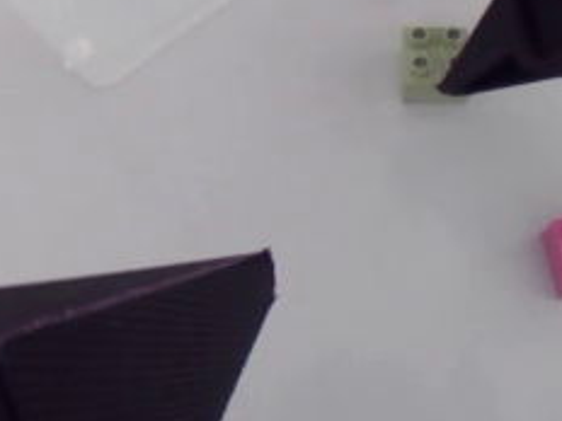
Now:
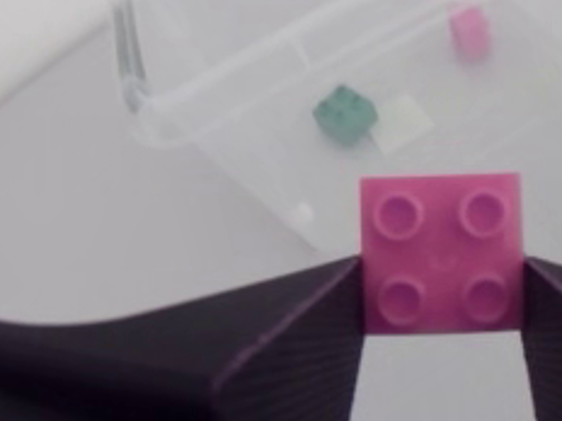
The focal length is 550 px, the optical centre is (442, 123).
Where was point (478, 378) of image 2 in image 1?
[273, 214]
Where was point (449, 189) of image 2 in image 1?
moved
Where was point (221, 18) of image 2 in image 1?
out of view
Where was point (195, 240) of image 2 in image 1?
out of view
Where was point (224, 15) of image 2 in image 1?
out of view
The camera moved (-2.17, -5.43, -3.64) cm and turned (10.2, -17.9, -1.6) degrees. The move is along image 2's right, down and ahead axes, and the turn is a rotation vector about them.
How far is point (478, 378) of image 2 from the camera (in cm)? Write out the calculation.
In image 1: (273, 214)
Lens distortion: too large to triangulate
Depth ≈ 26.8 cm
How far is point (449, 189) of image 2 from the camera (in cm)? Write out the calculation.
In image 1: it moved, so can't triangulate
Depth ≈ 10.6 cm
